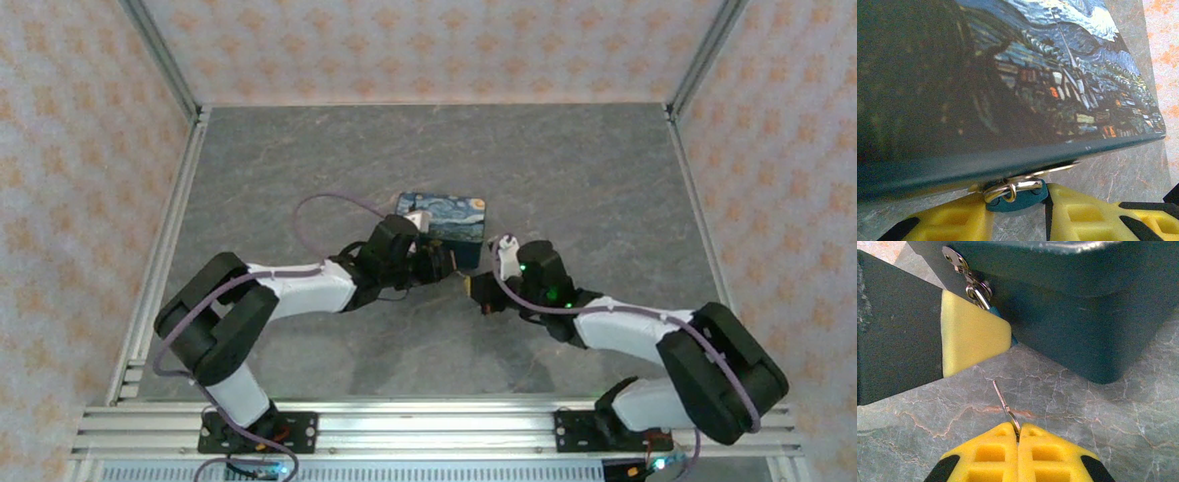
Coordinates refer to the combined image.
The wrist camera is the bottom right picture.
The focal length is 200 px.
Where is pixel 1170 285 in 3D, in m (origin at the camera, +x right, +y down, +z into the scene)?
(0.068, -0.034, 0.088)

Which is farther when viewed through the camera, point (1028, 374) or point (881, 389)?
point (1028, 374)

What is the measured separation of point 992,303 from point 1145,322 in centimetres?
9.0

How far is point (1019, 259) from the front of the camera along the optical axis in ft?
0.221

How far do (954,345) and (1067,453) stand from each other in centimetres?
5.9

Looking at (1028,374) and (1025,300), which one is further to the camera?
(1028,374)

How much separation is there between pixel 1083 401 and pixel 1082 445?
3.0 cm

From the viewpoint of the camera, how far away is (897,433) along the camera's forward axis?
249 millimetres

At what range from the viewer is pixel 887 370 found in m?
0.075

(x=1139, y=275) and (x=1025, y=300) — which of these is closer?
(x=1139, y=275)

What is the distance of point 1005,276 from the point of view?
8.4 centimetres

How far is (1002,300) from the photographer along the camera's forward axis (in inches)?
4.60

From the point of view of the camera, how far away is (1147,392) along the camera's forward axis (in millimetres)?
121

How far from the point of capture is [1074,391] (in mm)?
146

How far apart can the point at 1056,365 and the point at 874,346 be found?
0.402ft

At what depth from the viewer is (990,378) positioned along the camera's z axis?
195 mm

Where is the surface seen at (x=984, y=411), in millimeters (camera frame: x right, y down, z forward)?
(-33, 48, 185)
